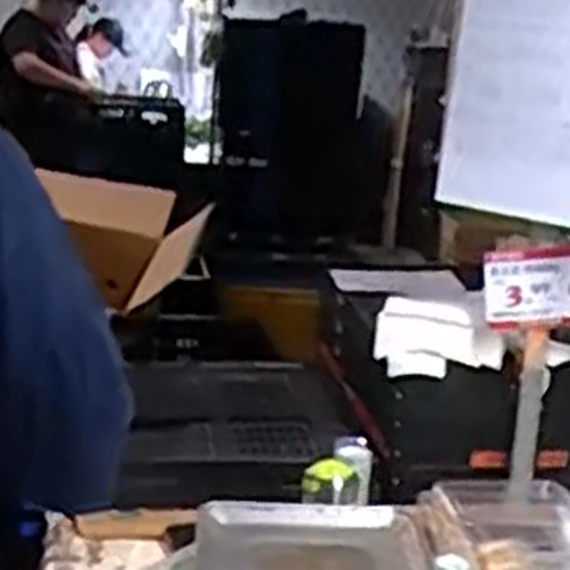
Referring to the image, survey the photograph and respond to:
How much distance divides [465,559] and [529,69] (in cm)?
54.7

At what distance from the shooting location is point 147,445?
1.404 m

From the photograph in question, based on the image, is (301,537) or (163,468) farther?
(163,468)

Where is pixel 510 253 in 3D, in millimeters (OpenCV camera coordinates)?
(266, -36, 1356)

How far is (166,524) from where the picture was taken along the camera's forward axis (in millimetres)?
1315

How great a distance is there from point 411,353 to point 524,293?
0.498 feet

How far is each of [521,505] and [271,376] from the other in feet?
1.321

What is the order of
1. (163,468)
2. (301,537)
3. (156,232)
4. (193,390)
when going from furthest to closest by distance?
(156,232), (193,390), (163,468), (301,537)

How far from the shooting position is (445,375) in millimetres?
1392

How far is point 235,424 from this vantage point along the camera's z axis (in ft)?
4.889

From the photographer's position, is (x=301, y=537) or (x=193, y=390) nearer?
(x=301, y=537)

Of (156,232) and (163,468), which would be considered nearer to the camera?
(163,468)

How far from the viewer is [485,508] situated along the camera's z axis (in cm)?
143.2

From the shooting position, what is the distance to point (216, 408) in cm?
152.1

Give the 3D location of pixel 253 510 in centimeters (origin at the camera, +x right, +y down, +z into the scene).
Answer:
(-3.3, 24.0, 119.3)

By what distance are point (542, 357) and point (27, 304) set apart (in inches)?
28.92

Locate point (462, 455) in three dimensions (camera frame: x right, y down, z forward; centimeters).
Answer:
(22.4, 21.5, 141.8)

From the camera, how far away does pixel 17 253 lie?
0.840 metres

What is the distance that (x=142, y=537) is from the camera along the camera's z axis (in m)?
1.293

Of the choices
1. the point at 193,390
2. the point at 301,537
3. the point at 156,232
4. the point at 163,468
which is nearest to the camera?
the point at 301,537

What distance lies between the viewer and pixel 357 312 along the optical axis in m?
1.689

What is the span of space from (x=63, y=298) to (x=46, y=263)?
1.94 inches

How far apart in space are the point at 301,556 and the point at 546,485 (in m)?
0.435
